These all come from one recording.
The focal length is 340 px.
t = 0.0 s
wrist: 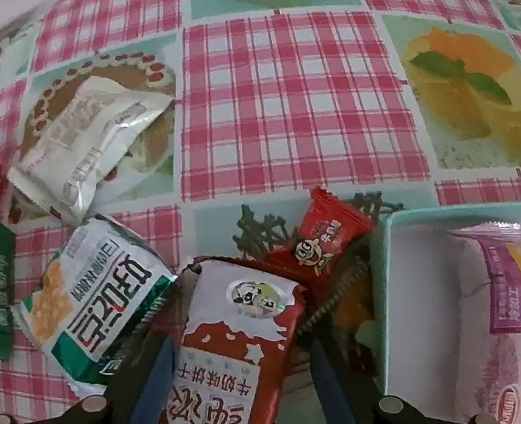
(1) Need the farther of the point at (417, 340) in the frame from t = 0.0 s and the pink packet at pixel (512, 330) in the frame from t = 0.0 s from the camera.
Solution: The point at (417, 340) in the frame from t = 0.0 s, it's more distant.
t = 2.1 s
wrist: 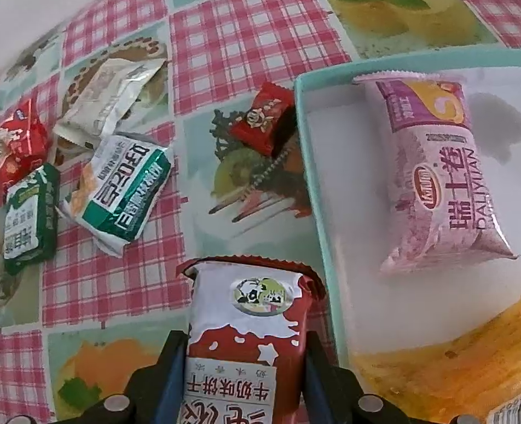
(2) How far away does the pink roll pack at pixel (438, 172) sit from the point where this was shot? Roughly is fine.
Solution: That's 121 millimetres.
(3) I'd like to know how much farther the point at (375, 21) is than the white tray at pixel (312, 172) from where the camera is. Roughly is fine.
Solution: That's about 53 millimetres.
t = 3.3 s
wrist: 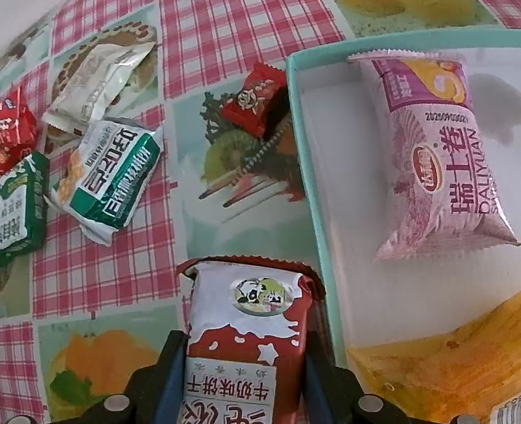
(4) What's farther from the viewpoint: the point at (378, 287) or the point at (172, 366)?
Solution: The point at (378, 287) is further.
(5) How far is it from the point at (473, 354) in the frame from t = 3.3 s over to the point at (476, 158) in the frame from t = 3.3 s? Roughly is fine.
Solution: They're about 72 millimetres apart.
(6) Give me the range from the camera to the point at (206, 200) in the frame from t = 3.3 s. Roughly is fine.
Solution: Close to 176 millimetres.
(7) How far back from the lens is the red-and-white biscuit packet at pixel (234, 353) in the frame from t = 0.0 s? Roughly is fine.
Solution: About 108 millimetres from the camera.
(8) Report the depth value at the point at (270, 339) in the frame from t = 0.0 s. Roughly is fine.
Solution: 108 millimetres from the camera.
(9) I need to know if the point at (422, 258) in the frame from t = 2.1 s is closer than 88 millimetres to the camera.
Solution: Nope
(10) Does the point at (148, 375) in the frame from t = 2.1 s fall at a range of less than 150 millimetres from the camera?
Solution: Yep
